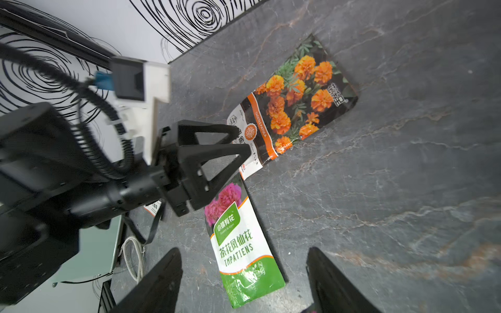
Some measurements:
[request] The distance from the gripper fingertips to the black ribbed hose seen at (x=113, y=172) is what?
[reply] The separation between the fingertips and the black ribbed hose seen at (x=113, y=172) measures 15.6 cm.
